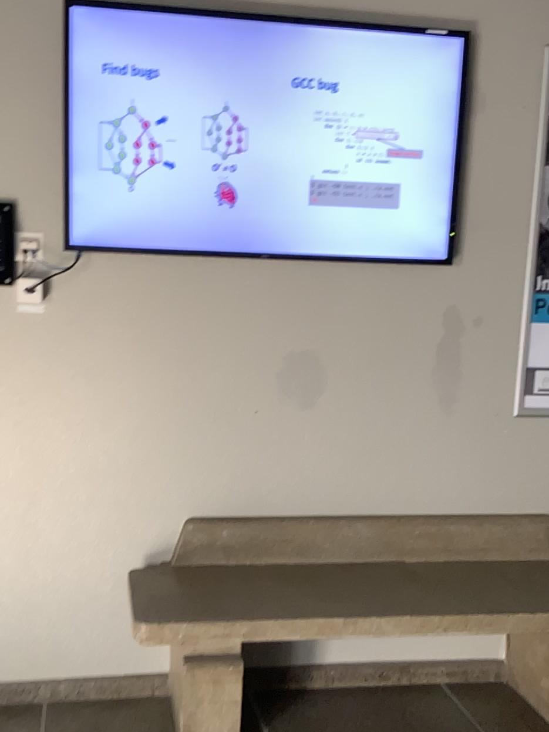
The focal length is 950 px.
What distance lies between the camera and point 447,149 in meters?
3.16

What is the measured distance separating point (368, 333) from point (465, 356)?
35 centimetres

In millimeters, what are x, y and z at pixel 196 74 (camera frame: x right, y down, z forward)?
(-238, -886, 2938)

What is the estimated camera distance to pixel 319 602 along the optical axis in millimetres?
2815

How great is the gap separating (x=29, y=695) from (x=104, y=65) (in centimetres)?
202

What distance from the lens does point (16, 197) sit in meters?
2.92

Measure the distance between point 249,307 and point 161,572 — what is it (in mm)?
896

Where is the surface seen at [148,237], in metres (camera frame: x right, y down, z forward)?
(-0.39, -0.40, 2.95)

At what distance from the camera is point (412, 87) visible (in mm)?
3084

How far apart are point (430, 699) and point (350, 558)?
22.4 inches

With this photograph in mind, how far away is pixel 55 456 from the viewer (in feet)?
9.95

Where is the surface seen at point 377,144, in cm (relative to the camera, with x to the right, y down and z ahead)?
(33, -70, 308)

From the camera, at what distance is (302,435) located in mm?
3187

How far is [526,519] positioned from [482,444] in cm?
31

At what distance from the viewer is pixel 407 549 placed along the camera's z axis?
3.17 meters

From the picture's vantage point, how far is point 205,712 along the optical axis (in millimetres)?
2729

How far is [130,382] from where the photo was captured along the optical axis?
3.06m
